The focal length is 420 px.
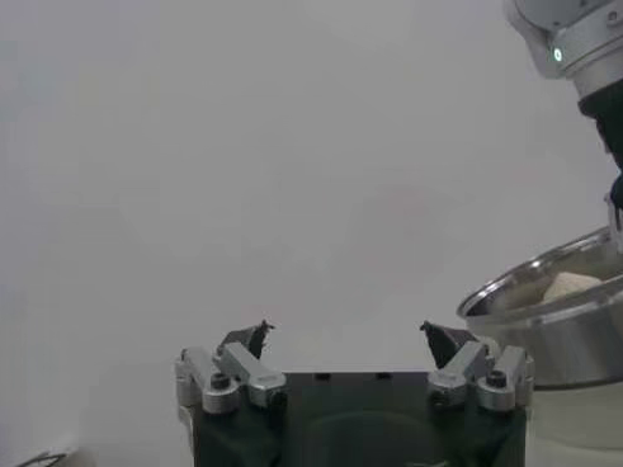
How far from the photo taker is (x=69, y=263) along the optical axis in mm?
698

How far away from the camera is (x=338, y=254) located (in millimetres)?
724

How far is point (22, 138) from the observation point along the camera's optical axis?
27.91 inches

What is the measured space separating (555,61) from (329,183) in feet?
1.46

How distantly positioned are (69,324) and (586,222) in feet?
3.02

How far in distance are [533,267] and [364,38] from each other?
0.51 m

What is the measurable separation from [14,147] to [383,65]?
2.147 feet

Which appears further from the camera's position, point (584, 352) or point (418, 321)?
point (418, 321)

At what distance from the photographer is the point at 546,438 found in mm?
375

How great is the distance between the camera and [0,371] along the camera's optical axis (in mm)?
683

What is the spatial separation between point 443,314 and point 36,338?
0.68 metres

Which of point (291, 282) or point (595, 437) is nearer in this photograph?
point (595, 437)

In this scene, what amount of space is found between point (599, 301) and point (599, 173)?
590mm

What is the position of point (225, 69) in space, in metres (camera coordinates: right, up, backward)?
(-0.153, 0.290, -0.742)

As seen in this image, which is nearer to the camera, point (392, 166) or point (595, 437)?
point (595, 437)

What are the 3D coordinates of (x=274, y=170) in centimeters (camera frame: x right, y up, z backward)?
(-6.4, 10.9, -73.3)

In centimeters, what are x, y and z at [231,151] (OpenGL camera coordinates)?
(-13.9, 14.2, -73.1)

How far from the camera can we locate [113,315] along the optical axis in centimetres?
69.5

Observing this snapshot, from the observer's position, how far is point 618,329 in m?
0.30

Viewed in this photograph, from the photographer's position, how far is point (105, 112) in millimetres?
721

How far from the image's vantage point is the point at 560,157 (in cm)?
76.5
